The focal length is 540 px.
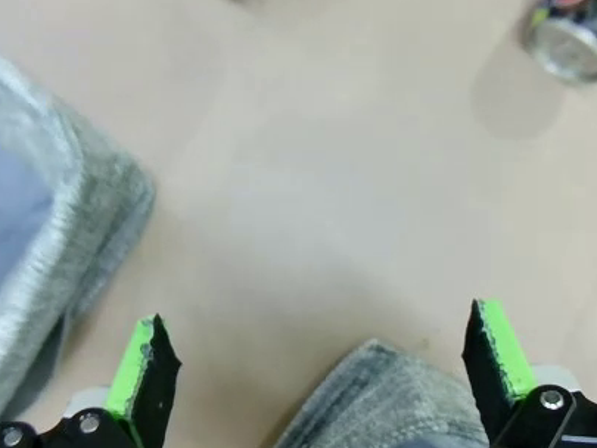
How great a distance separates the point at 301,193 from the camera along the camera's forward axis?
10.17 inches

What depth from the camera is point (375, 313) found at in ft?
0.824

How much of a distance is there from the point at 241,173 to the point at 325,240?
0.052 m

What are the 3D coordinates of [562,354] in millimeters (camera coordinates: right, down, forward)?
(133, 67, 245)

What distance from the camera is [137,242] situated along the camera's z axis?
25.7cm

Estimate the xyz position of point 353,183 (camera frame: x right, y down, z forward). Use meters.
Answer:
(0.026, -0.019, 0.258)

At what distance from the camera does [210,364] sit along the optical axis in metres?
0.250

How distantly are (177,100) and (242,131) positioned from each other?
38 millimetres

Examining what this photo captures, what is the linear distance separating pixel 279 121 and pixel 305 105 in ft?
0.051

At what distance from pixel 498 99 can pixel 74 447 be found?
250 mm

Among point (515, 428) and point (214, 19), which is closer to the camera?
point (515, 428)

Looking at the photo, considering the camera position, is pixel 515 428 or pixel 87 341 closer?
pixel 515 428

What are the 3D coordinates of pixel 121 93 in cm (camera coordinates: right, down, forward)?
(-9.3, -6.8, 26.5)

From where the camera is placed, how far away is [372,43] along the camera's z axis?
0.874 ft

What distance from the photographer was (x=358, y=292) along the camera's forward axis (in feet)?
0.828

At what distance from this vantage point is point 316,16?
0.880 ft

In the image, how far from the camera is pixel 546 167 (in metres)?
0.258

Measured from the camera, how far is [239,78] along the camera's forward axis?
0.265 metres

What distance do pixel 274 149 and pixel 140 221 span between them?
75 mm

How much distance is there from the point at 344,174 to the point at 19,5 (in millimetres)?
216

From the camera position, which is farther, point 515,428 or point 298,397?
point 298,397
